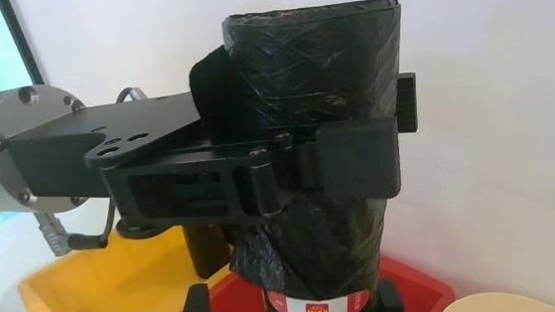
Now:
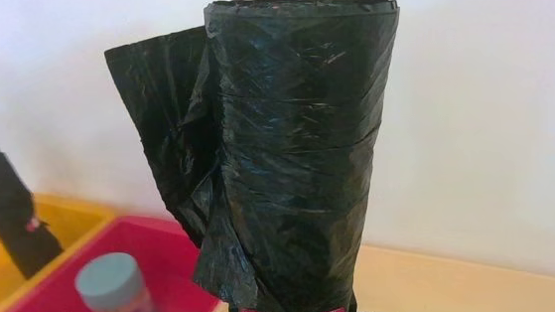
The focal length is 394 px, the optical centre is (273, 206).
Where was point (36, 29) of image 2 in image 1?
hidden
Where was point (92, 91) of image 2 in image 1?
hidden
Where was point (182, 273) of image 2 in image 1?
hidden
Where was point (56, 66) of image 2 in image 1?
hidden
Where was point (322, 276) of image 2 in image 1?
on the gripper
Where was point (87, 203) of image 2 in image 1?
hidden
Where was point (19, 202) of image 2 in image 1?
hidden
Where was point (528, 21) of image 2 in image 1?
out of view
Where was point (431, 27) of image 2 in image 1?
out of view
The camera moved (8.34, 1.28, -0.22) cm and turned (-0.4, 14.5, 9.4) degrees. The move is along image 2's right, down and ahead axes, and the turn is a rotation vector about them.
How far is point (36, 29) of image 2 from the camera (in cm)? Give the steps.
In image 1: hidden, so can't triangulate
Depth by eye ≈ 35.5 cm
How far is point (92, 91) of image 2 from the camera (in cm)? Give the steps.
In image 1: hidden, so can't triangulate
Depth by eye ≈ 37.1 cm
